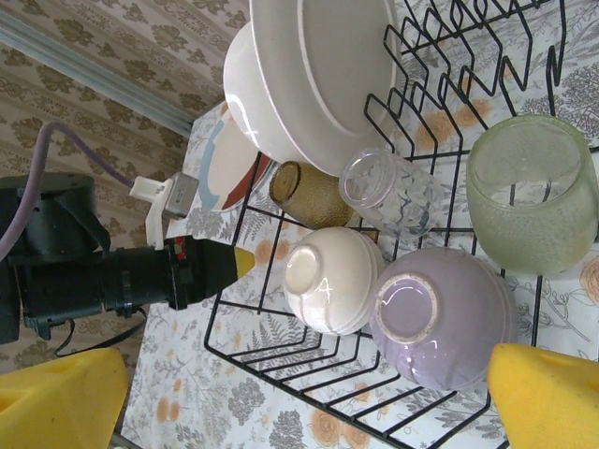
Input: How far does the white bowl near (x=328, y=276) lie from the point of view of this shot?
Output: approx. 33.8 cm
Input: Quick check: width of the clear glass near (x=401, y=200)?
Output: approx. 6.1 cm
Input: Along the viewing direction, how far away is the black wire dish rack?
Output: approx. 39.4 cm
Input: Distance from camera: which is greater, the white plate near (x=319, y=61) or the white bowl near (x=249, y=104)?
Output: the white bowl
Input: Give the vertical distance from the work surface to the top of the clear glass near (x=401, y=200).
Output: approx. 10.4 cm
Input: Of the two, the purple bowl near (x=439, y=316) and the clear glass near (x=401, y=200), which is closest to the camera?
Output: the purple bowl
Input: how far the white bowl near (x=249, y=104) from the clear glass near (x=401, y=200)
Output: approx. 19.6 cm
